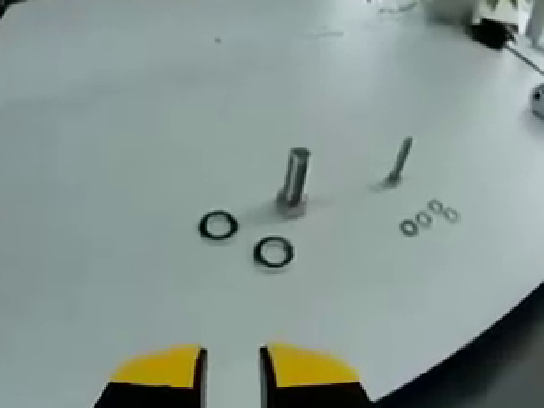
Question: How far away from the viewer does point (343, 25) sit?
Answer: 73.3 cm.

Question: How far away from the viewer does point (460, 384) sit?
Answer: 26.1 cm.

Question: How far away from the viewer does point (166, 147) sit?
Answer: 41.0 cm.

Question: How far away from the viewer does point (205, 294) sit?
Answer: 29.4 cm.

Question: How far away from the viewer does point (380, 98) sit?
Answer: 52.7 cm.

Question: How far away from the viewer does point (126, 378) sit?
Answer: 8.1 cm.

